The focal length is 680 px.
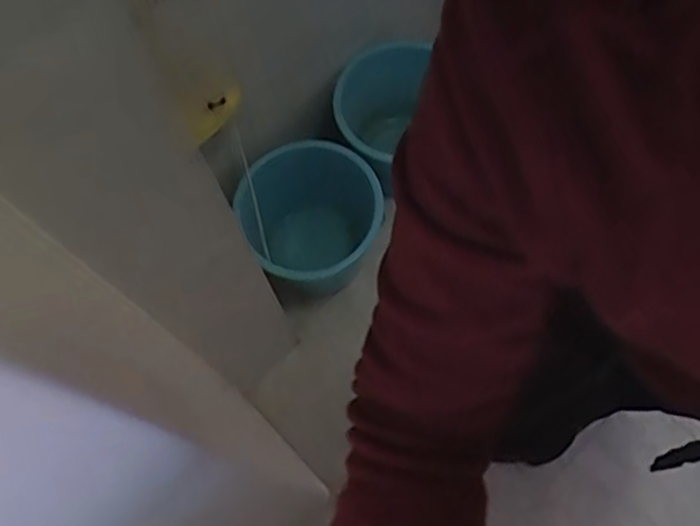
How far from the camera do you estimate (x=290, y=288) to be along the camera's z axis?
1446 millimetres

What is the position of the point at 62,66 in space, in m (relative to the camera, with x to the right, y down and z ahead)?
(-0.264, -0.180, 0.625)

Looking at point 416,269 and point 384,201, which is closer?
point 416,269

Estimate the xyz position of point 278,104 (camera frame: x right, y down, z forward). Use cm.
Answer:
(-14.6, -32.5, 139.3)

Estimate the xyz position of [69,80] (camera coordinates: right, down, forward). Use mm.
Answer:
(-277, -180, 672)

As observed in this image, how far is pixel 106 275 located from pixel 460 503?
80.4cm

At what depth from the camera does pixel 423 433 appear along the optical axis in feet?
1.27

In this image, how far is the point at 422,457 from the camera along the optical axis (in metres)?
0.38

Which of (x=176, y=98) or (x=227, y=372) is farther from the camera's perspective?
(x=227, y=372)

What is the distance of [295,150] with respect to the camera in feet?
4.83

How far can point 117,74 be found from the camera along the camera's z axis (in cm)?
81.8

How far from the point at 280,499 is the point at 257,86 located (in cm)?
78.3

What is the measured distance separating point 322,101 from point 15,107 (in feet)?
3.21

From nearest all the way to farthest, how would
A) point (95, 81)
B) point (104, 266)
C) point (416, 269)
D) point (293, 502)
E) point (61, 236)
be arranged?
point (416, 269), point (95, 81), point (61, 236), point (104, 266), point (293, 502)

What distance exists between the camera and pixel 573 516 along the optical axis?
1319mm

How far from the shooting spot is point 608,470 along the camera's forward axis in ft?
4.41

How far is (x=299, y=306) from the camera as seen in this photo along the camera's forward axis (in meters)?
1.48

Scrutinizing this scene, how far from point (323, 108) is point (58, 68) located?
1.00 meters

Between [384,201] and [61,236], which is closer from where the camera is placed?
[61,236]

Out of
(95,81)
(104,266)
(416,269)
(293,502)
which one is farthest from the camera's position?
(293,502)

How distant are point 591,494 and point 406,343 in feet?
3.69

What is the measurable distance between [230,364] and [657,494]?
2.896ft

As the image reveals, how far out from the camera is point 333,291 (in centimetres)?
154.4
